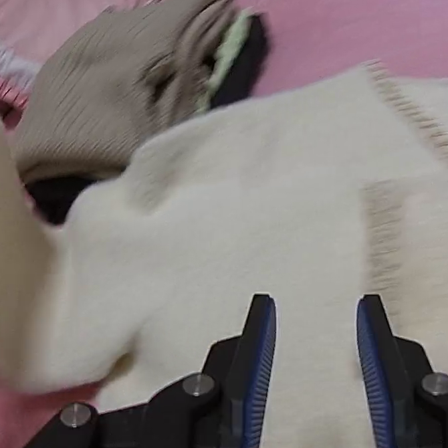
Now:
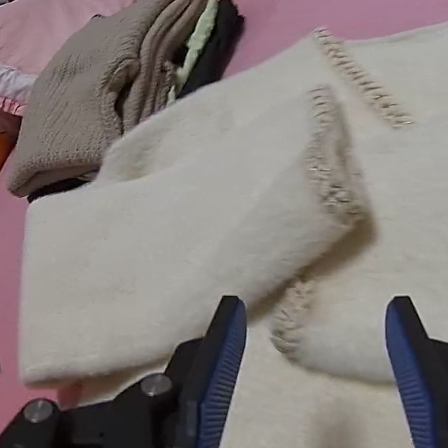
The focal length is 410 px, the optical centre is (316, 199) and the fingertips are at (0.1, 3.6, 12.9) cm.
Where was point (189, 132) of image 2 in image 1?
[231, 141]
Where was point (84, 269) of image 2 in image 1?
[107, 272]
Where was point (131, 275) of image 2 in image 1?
[162, 279]
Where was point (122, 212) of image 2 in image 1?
[152, 215]
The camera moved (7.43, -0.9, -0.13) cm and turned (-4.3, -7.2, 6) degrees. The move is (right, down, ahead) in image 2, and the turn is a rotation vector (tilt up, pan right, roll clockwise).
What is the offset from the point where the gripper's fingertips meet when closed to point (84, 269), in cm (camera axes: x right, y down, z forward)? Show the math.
Match in image 1: (107, 272)
Lens distortion: too large to triangulate
Estimated depth ~ 28.7 cm
Right of the camera ~ -18.6 cm
Down from the camera ~ 5.6 cm
From the fingertips = (right, down, depth) - fingertips = (-18.6, 5.6, 28.7) - (0.1, 3.6, 12.9) = (-18.7, 2.0, 15.8) cm
Between the fingers? no
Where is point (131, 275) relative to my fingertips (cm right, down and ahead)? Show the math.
Match in image 1: (162, 279)
Lens distortion: too large to triangulate
Estimated depth ~ 27.3 cm
Right of the camera ~ -13.5 cm
Down from the camera ~ 5.5 cm
From the fingertips = (right, down, depth) - fingertips = (-13.5, 5.5, 27.3) - (0.1, 3.6, 12.9) = (-13.6, 1.9, 14.4) cm
Between the fingers? no
